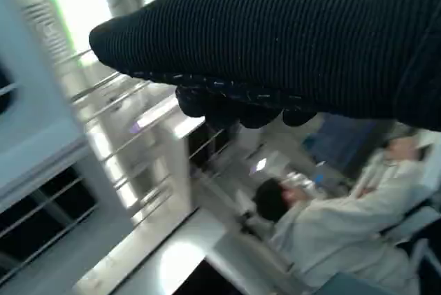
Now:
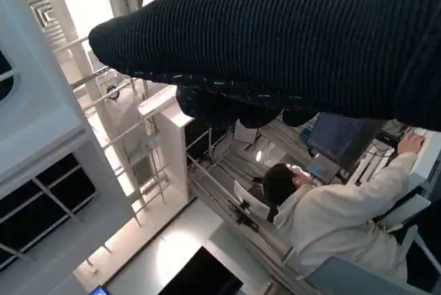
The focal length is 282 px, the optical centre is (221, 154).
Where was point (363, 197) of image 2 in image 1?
[369, 209]
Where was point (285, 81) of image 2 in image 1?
on the gripper
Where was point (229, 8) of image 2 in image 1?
moved
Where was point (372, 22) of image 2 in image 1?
on the gripper
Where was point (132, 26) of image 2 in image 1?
on the gripper
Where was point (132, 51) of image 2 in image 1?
on the gripper
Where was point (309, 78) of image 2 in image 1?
on the gripper
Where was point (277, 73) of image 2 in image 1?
on the gripper
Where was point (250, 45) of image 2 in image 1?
moved
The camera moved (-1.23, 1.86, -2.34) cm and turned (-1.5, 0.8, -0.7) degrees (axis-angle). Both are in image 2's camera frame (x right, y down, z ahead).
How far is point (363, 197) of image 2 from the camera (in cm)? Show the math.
Match in image 1: (369, 209)
Lens distortion: small
With the camera's turn undone = (369, 209) rotated by (1.5, -0.8, 0.7) degrees = (363, 203)
Disparity in y = 203 - 197 = 6 px, too small to triangulate
Estimated depth ~ 99.1 cm
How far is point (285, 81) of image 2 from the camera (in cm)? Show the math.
Match in image 1: it moves with the camera, so can't triangulate
Estimated depth ~ 6.7 cm
